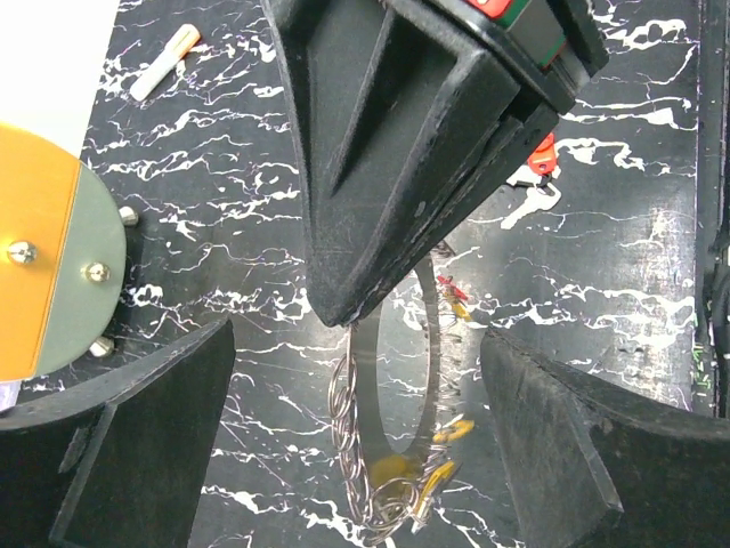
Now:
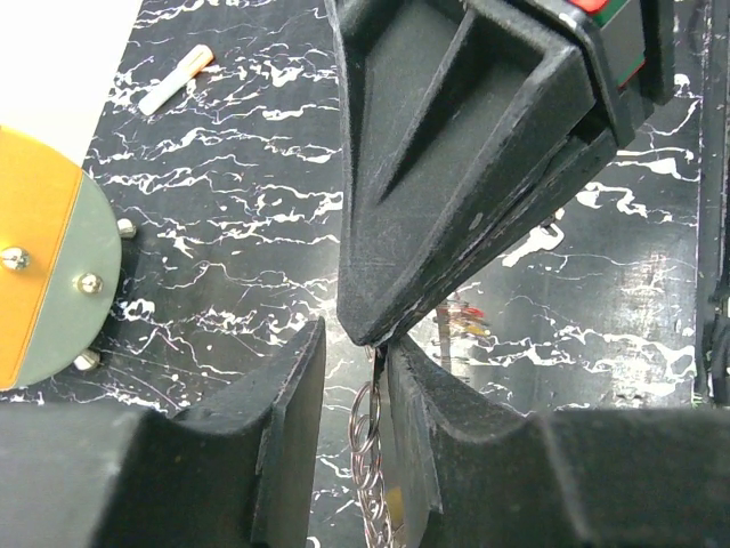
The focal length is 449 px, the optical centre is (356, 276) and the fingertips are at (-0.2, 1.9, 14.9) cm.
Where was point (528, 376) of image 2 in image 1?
[530, 336]
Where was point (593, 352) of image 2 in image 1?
[594, 308]
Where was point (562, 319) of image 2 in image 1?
[562, 278]
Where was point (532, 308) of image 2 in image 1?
[531, 269]
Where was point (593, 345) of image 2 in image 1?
[594, 302]
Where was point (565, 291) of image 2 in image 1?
[564, 250]
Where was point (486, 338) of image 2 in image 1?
[487, 301]
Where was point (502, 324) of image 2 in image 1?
[502, 287]
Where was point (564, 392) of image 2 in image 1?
[565, 349]
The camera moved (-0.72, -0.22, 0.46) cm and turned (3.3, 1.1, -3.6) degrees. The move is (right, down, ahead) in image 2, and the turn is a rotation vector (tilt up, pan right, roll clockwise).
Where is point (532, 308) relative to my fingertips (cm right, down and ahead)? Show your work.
Match in image 1: (531, 269)
Lens distortion: small
With the camera's turn undone = (531, 269) rotated by (-3.3, -1.1, 3.6) degrees = (521, 305)
Disparity in x = 521 - 532 = -11 px
Pixels from centre = 521 - 356 = 165 px
Depth = (focal length * move right - pixels from centre * move ahead) / disparity = (449 * (-0.72) - 165 * 0.46) / (-11) = (-323.28 - 75.9) / (-11) = -399.18 / (-11) = 36.3 cm
Right of the camera = (x - centre x) * depth / focal length = (532 - 356) * 36.3 / 449 = 14.2 cm
Down from the camera = (y - centre y) * depth / focal length = (308 - 276) * 36.3 / 449 = 2.6 cm
From the fingertips = (right, down, depth) - fingertips = (14.2, 2.6, 36.3) - (-0.2, 1.9, 14.9) = (14.4, 0.7, 21.4) cm
Would the fingertips close on that exact spot? no
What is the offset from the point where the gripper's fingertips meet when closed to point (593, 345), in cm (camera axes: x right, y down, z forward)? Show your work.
Match in image 1: (594, 302)
Lens distortion: small, but there's too little parallax to triangulate reliably
Depth by eye ≈ 34.1 cm
Right of the camera ≈ 18.2 cm
Down from the camera ≈ 5.2 cm
From the fingertips = (right, down, depth) - fingertips = (18.2, 5.2, 34.1) - (-0.2, 1.9, 14.9) = (18.4, 3.3, 19.2) cm
Would the fingertips close on that exact spot? no
